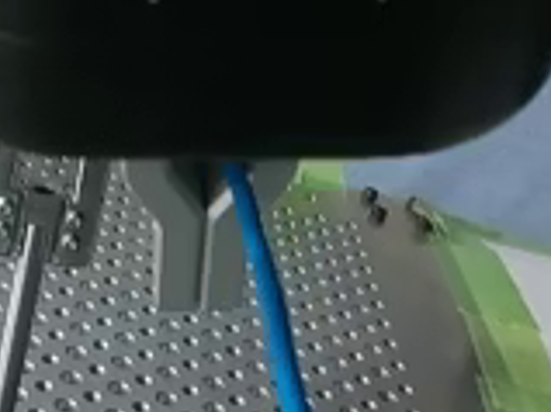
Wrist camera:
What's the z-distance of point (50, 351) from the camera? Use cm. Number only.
43.1
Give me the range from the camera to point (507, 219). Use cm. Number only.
87.7
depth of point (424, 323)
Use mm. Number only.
557
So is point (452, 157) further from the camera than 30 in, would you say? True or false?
True.
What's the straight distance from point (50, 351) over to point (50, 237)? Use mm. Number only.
163
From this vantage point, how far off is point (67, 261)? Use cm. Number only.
28.6
